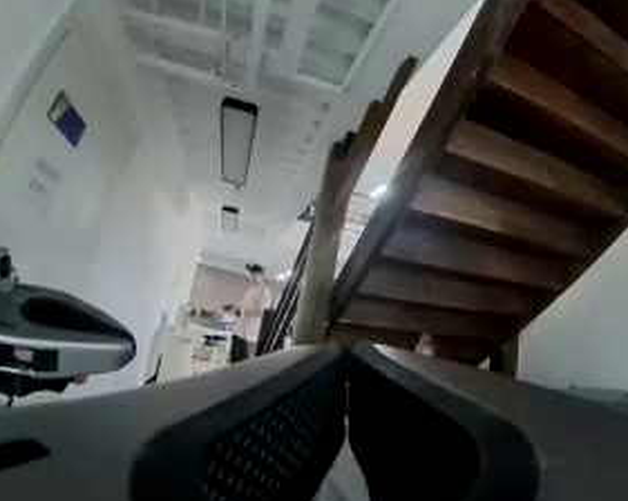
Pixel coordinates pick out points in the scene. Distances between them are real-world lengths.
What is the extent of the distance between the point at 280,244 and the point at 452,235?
2685mm

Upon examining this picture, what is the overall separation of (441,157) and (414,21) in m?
0.517

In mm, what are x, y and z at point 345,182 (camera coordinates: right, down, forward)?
(169, -371, 1821)

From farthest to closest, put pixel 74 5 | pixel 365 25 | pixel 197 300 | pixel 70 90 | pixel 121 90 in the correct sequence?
pixel 197 300 → pixel 121 90 → pixel 365 25 → pixel 70 90 → pixel 74 5

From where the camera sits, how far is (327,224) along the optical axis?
6.480 feet

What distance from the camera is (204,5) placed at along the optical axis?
52.25 inches

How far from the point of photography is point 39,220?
1.218 m

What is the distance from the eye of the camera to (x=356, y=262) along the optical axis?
1607mm

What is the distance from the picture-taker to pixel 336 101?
1.780 metres

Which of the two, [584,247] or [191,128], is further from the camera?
[191,128]

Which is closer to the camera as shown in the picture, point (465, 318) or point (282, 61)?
point (282, 61)

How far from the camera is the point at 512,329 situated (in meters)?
2.038

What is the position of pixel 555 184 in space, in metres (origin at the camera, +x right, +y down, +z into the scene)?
(0.991, -0.240, 1.172)

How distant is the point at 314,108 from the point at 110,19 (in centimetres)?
133.8

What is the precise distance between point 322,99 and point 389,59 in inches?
33.33

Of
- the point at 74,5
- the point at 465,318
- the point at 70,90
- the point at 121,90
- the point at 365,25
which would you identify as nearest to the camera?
the point at 74,5

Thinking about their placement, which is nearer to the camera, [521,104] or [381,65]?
[521,104]

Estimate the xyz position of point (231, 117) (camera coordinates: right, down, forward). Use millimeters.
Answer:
(-485, -742, 1814)

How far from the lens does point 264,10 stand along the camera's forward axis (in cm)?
105.2

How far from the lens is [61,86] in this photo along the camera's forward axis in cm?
104.9

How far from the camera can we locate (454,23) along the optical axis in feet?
3.180

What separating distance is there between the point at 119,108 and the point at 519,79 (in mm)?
1867

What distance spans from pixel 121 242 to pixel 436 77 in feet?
7.296
